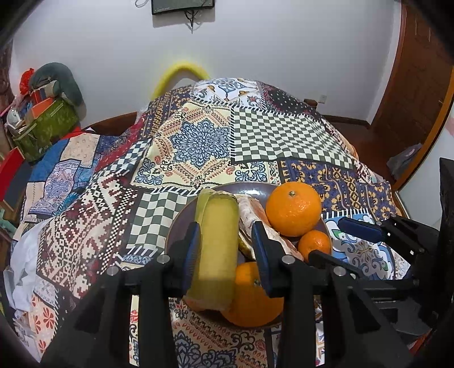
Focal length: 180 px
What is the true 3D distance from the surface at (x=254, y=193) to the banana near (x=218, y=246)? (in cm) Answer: 12.5
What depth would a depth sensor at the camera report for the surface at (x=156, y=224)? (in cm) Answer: 20.6
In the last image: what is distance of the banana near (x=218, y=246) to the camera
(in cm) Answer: 12.7
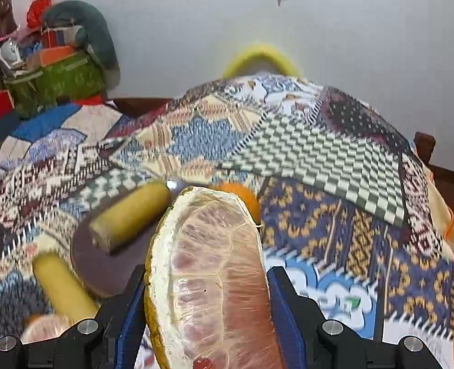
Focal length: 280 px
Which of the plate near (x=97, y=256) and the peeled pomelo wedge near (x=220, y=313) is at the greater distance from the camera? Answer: plate
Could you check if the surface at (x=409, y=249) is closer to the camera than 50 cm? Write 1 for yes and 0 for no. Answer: 1
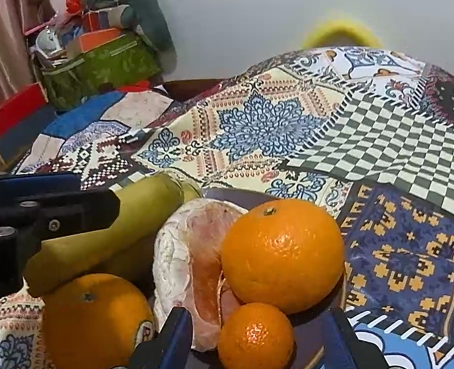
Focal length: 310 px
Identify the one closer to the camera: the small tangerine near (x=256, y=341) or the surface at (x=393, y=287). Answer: small tangerine near (x=256, y=341)
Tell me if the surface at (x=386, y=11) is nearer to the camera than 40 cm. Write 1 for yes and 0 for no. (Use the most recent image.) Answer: 0
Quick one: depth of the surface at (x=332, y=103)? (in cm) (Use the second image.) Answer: 54.3
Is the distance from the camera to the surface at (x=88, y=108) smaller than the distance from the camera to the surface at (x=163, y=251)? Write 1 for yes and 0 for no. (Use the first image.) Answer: 0
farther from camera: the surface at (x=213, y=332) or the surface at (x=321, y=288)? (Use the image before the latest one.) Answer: surface at (x=321, y=288)
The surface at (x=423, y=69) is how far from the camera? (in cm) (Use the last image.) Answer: 40.0
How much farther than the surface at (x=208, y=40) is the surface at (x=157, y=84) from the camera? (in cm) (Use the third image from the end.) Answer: 18.0
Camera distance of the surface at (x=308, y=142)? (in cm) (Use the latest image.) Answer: 32.6
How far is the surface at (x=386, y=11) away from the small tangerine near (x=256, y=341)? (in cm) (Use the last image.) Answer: 129.3
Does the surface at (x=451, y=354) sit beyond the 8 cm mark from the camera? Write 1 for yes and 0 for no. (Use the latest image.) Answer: 1
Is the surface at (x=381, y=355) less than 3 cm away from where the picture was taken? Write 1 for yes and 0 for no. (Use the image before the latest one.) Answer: 0
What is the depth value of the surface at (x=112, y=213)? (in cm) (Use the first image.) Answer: 20.0
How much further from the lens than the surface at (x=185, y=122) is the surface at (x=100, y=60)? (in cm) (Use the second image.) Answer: 96.6
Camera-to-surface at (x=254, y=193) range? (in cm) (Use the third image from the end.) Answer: 23.9
